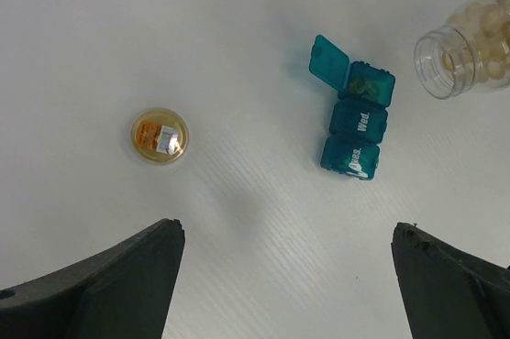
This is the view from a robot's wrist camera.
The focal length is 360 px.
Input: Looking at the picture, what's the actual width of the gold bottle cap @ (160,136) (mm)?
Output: ~37 millimeters
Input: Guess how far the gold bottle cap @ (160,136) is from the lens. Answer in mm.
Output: ~243 millimeters
